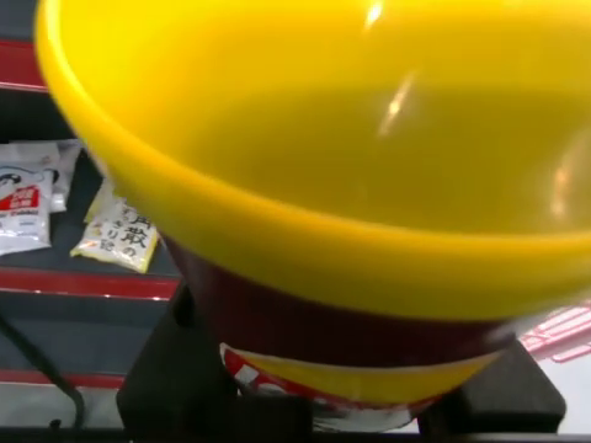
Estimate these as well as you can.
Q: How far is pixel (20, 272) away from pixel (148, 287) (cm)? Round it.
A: Approximately 21 cm
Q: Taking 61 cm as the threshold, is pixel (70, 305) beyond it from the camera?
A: Yes
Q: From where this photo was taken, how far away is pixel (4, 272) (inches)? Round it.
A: Approximately 26 in
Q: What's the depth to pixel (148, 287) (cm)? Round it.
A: Approximately 70 cm
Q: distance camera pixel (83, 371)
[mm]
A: Approximately 957 mm
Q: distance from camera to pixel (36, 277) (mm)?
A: Approximately 677 mm
